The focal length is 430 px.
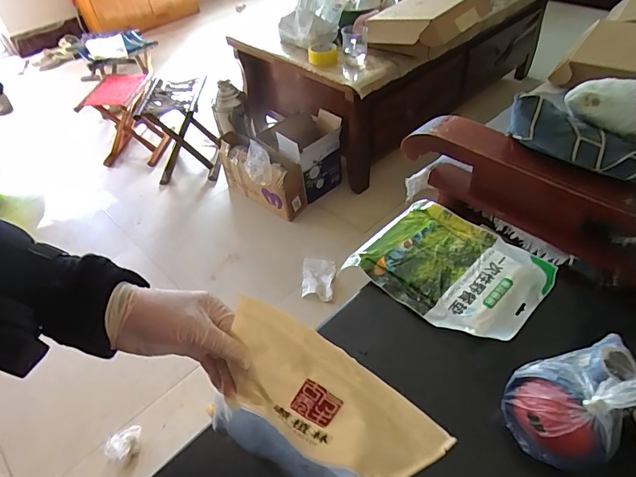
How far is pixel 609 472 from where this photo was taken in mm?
539

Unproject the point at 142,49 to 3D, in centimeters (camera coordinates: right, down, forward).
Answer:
(-94.8, -102.2, 231.2)

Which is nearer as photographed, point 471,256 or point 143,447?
point 471,256

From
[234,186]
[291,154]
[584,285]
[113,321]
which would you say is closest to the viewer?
[113,321]

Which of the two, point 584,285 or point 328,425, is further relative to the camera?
point 584,285

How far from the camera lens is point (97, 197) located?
2.031 metres

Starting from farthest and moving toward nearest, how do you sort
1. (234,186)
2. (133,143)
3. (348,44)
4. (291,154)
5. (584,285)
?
(133,143) → (234,186) → (291,154) → (348,44) → (584,285)

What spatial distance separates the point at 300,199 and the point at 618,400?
50.92 inches

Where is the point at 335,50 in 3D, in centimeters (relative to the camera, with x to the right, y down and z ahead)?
(6.1, -64.8, 147.2)

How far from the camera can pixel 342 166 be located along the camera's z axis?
175.0 centimetres

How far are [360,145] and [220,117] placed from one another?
2.020ft

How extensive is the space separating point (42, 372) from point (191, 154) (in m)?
1.091

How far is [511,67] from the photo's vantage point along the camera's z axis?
2157 millimetres

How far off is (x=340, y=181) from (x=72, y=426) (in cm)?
123.1

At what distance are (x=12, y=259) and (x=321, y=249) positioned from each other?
1.337 m

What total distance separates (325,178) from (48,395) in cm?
113.9

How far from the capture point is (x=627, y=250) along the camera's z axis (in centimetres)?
87.7

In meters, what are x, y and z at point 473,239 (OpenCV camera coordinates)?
(0.289, 0.002, 0.795)

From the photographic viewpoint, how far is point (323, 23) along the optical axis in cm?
155.9

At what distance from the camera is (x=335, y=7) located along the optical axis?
1.637m

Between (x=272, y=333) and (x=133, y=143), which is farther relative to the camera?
(x=133, y=143)

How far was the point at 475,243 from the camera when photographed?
78.5cm

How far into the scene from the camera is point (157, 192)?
1942 mm
